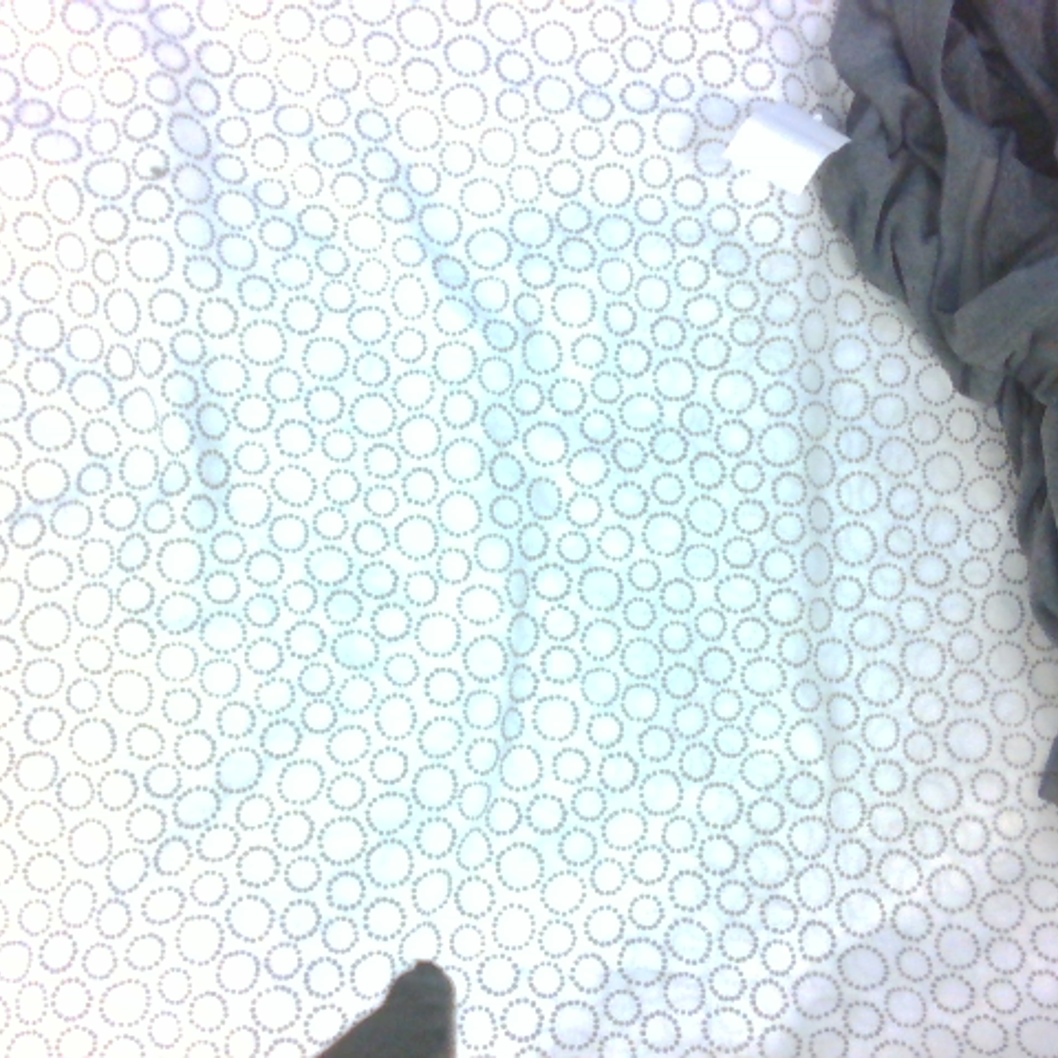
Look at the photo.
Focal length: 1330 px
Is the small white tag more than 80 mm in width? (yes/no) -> No.
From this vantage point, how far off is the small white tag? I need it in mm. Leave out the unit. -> 493
